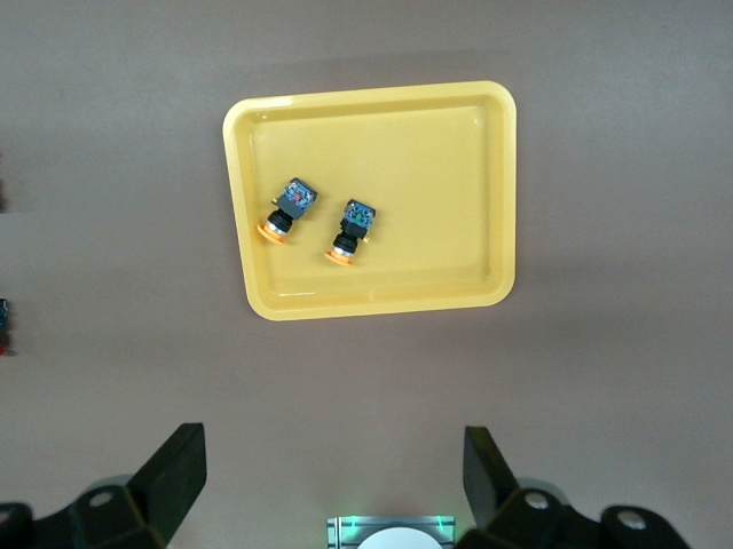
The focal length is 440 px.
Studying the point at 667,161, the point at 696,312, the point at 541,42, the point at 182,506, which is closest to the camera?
the point at 182,506

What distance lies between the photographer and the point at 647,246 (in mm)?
560

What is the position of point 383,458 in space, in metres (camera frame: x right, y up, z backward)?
(0.020, -0.263, -0.639)

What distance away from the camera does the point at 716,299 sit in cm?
57.8

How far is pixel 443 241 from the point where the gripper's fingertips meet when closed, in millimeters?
421

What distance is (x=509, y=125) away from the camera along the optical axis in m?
0.50

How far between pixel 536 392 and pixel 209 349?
0.45 meters

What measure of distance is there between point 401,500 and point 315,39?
24.95 inches

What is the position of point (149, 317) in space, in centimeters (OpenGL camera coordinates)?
(-29.3, -5.5, -58.7)

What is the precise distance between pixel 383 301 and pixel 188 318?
0.853 feet

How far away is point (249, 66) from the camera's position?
1.669 feet

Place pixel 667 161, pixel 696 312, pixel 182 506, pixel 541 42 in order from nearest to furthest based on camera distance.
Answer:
pixel 182 506
pixel 541 42
pixel 667 161
pixel 696 312

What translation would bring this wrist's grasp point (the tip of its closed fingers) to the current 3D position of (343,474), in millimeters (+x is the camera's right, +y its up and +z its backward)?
(-28, -230, -482)

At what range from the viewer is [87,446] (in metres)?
0.64

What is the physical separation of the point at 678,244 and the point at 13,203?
0.84 metres

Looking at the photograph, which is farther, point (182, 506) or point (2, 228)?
point (2, 228)

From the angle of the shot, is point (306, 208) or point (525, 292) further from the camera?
point (525, 292)

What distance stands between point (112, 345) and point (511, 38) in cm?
63.5

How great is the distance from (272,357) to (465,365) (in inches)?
10.34

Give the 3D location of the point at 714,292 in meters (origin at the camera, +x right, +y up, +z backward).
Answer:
(0.452, -0.021, -0.575)

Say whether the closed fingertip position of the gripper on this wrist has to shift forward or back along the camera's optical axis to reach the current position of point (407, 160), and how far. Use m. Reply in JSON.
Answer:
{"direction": "forward", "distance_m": 0.369}

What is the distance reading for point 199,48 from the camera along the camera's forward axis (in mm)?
504

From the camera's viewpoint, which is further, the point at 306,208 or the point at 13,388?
the point at 13,388

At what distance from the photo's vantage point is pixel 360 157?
533 millimetres

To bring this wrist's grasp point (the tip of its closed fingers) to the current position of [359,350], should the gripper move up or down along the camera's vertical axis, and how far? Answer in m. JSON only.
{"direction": "down", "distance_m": 0.040}

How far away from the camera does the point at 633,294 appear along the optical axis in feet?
1.89

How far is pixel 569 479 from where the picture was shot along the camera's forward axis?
2.125 ft
